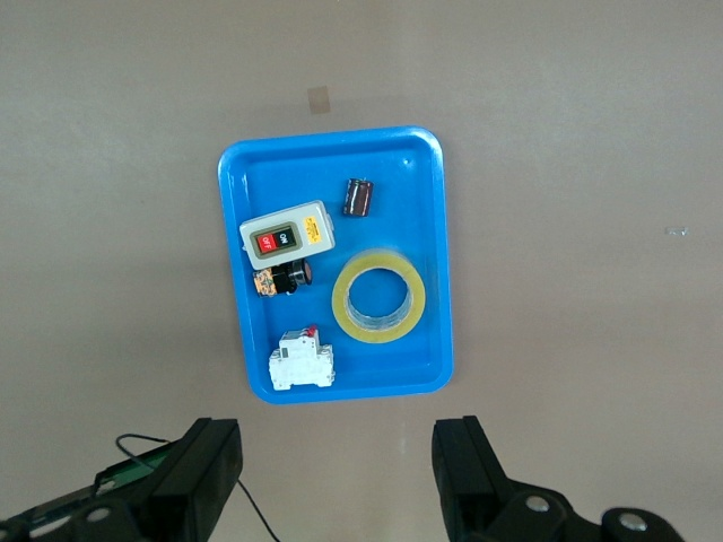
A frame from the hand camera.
the spot at <43, 224> depth (from camera) - 55.0 cm.
the spot at <525, 446> z distance from camera - 61.7 cm.
the spot at <53, 359> distance from the spot at <525, 446> - 66.3 cm.
camera range to the spot at <358, 92> - 51.8 cm.
depth at the spot at <53, 359> - 58.8 cm.
the spot at <57, 106> depth value - 52.0 cm.
